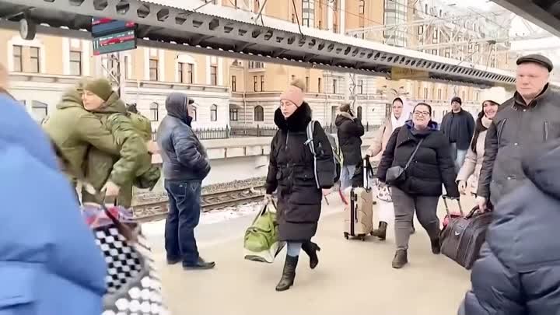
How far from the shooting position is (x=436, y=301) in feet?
13.3

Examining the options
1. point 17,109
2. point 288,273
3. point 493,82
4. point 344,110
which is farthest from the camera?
point 493,82

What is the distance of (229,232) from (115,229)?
14.7ft

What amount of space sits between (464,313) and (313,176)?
2277mm

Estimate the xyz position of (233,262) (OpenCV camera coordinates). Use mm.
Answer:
(-444, 1008, 4977)

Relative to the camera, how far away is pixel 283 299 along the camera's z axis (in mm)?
4039

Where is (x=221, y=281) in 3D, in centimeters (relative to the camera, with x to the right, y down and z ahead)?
(-50, 107, 444)

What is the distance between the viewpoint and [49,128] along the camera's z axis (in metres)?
3.54

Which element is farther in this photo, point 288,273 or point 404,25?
point 404,25

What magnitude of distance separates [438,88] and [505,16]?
2611cm

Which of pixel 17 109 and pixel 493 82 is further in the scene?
pixel 493 82

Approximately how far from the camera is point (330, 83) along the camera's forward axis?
3778 cm

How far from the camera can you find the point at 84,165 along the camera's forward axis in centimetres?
373

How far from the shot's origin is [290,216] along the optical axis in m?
4.23

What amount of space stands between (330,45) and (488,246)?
22.4 ft

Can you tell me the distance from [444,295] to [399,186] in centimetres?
112

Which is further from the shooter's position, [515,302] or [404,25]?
[404,25]

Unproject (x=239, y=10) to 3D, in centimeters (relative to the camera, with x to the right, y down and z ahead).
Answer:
(-52, -189, 666)

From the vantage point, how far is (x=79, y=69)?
22.5 meters

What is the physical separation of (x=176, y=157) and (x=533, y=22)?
4.04 m

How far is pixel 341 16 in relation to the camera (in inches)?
1431

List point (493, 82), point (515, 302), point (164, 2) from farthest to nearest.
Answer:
point (493, 82)
point (164, 2)
point (515, 302)

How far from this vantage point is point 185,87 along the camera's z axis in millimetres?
28906
